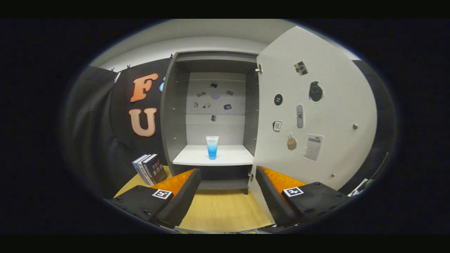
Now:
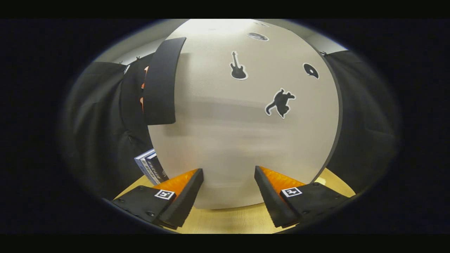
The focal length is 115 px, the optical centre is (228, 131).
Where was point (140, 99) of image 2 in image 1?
[129, 111]
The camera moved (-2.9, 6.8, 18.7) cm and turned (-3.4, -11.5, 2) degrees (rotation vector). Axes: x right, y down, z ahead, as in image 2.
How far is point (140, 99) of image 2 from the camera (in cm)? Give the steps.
Match in image 1: (129, 111)
Lens distortion: too large to triangulate
Estimated depth ≈ 72.4 cm
